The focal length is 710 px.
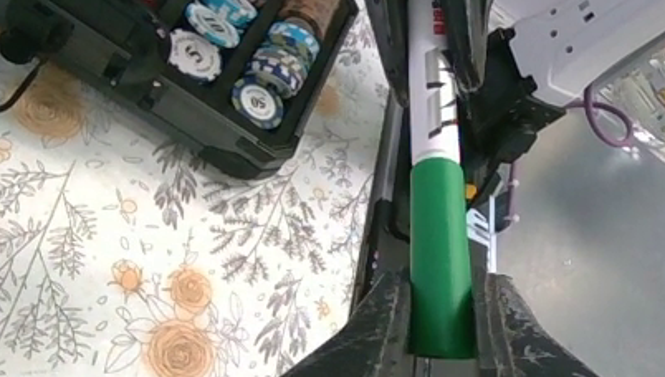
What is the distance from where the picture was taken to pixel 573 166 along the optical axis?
0.809 m

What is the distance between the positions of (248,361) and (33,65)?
22.8 centimetres

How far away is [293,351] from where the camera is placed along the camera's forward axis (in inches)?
19.14

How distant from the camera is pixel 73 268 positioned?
0.435m

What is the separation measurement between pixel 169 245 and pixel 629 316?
19.71 inches

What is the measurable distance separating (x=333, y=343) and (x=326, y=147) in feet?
1.626

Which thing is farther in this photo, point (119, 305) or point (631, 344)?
point (631, 344)

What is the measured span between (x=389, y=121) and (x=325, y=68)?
0.124 m

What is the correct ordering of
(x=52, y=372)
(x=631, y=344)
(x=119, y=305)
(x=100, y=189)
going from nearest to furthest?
(x=52, y=372) → (x=119, y=305) → (x=100, y=189) → (x=631, y=344)

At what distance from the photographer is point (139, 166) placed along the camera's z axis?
0.492m

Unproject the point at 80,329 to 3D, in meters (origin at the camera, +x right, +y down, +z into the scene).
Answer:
(-0.136, 0.078, 0.420)

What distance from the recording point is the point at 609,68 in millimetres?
524

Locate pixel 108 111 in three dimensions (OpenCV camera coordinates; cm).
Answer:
(-14.3, -5.0, 49.9)

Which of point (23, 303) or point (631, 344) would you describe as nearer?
point (23, 303)

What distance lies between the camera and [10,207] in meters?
0.433

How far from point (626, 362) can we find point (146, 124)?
50.7 cm

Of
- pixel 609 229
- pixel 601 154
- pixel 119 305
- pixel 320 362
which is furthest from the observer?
pixel 601 154

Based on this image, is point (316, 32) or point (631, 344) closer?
point (316, 32)

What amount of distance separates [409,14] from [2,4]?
14.08 inches

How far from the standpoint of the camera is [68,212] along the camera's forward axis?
17.72 inches

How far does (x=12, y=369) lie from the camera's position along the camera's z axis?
393 mm

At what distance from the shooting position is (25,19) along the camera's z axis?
17.77 inches

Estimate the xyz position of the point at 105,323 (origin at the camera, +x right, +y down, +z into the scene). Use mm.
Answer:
(-125, 76, 429)
